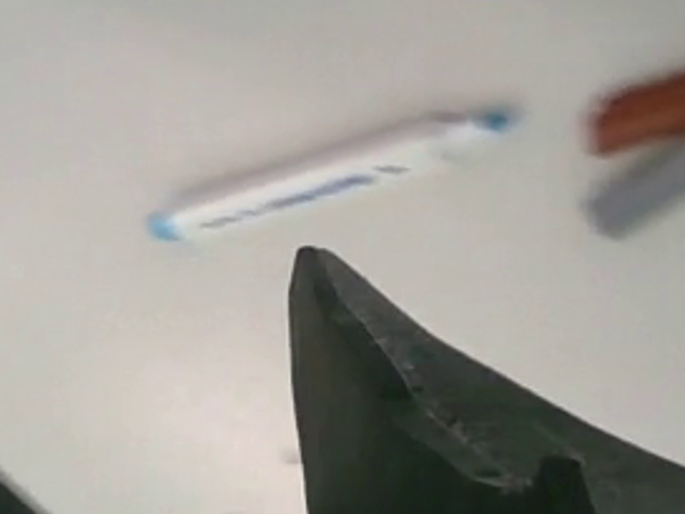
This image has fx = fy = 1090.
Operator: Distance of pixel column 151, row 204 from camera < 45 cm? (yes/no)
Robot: Yes
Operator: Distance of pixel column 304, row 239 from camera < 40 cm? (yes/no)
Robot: Yes
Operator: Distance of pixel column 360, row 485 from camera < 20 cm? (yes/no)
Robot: Yes
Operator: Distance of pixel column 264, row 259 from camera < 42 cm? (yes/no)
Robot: Yes
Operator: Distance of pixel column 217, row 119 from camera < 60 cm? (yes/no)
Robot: Yes
